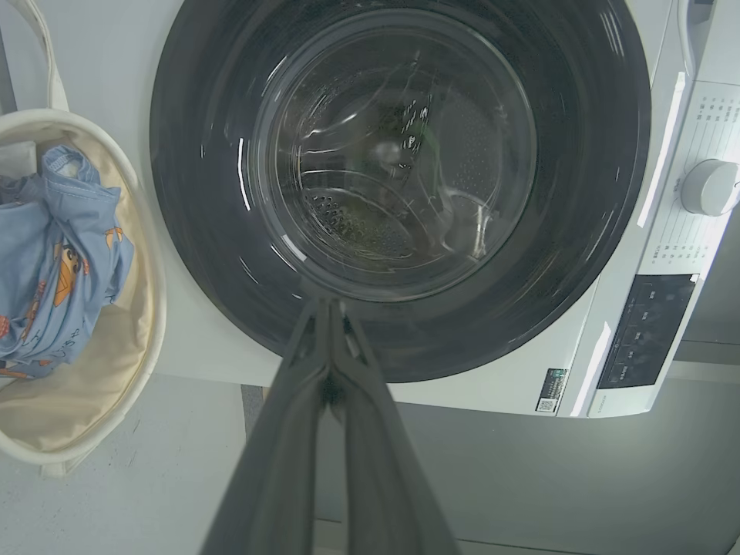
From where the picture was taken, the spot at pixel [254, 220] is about 0.460 metres away.
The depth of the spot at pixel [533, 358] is 0.514 metres.
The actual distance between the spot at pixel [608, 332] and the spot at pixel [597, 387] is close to 0.084 metres.
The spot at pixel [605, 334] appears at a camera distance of 0.497 metres.
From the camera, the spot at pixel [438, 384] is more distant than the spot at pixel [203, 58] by 0.155 metres.
